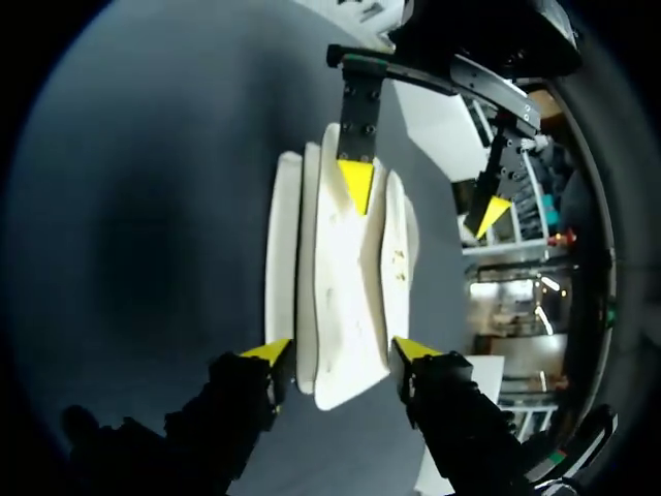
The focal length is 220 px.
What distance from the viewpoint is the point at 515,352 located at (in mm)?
2635

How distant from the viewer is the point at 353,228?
0.490ft

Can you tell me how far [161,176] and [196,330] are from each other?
10.7 centimetres

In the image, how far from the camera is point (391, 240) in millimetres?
179

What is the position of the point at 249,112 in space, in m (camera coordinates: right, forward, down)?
(-0.084, 0.155, -0.132)

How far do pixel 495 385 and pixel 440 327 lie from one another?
23.7 cm

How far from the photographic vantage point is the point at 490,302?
10.144 ft

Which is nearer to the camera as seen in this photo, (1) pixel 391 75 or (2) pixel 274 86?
(1) pixel 391 75

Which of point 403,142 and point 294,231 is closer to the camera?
point 294,231

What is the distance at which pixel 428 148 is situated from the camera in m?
0.461

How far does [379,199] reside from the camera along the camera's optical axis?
0.176m

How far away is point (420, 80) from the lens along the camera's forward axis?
8.8cm

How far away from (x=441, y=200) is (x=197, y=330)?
56.4 centimetres

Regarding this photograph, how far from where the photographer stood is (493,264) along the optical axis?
7.794 feet

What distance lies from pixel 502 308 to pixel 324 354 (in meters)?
4.010

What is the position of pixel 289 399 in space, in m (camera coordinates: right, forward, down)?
(-0.045, 0.158, 0.123)

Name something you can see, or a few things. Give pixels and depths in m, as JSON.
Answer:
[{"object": "white leather handbag", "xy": [342, 269], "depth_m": 0.139}]
